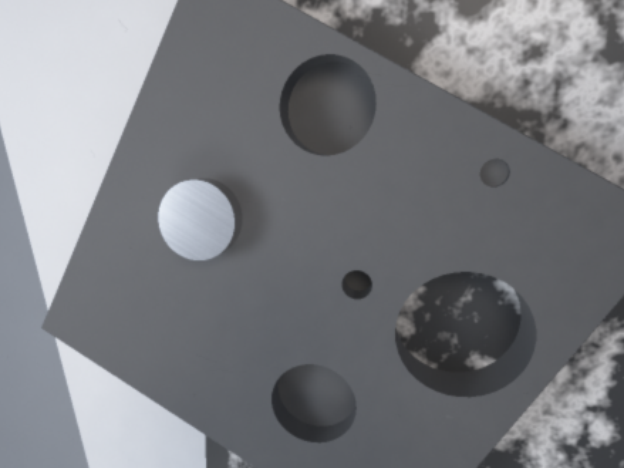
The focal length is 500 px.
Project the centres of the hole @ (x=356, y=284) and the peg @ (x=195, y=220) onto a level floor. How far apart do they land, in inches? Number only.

3

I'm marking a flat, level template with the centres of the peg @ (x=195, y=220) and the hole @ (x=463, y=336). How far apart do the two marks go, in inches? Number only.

5

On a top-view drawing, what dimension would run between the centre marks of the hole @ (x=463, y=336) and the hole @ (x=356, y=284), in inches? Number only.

2

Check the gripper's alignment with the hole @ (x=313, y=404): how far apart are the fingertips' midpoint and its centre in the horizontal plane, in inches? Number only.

2

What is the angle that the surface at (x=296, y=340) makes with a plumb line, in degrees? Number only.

90

